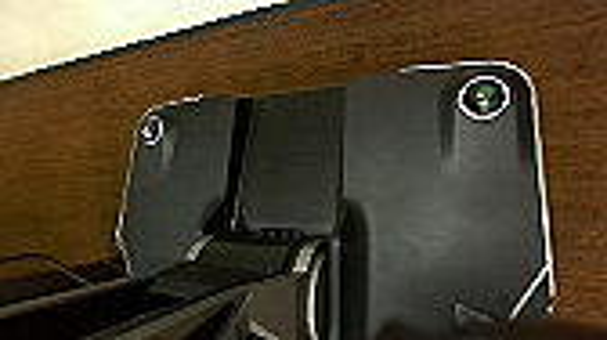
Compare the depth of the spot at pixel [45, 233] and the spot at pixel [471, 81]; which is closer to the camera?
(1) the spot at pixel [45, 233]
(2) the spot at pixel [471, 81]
2
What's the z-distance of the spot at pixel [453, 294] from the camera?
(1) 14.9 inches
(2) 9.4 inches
1
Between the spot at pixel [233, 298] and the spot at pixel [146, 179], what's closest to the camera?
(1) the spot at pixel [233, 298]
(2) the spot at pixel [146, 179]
1
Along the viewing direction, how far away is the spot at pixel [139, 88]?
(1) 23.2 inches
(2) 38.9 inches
2
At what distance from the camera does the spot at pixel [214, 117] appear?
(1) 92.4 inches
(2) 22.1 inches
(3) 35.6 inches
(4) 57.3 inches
2
